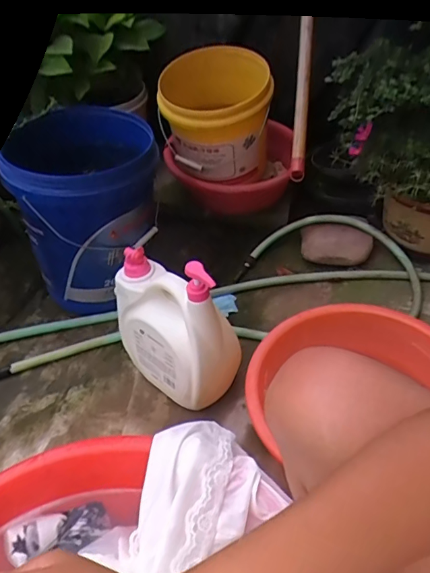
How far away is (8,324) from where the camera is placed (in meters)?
1.052

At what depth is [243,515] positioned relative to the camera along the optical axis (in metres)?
0.536

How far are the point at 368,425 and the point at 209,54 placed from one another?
40.44 inches

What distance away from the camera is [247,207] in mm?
1221

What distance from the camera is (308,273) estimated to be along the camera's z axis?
109.8 centimetres

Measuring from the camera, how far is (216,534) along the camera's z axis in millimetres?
530

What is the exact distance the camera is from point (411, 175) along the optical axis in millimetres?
914

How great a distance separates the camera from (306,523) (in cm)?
22.7

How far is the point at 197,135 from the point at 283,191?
0.245 meters

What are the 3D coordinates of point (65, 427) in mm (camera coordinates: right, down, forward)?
(-284, 267, 870)

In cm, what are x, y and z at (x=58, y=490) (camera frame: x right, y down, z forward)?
(-21.1, 27.6, 61.9)

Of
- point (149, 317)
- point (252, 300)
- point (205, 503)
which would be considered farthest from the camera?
point (252, 300)

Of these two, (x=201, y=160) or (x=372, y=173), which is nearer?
(x=372, y=173)

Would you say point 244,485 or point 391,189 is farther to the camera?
point 391,189

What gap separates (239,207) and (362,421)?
981 mm

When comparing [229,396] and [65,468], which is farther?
[229,396]

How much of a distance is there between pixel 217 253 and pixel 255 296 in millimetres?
227

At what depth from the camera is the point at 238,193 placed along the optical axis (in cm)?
116.7

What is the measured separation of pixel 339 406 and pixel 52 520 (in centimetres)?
48.9

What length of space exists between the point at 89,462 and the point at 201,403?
258mm

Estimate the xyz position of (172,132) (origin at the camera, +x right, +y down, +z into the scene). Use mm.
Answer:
(-107, -393, 1166)

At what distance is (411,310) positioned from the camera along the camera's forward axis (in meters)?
0.997

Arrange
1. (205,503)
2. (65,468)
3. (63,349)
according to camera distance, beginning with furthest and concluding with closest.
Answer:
(63,349), (65,468), (205,503)
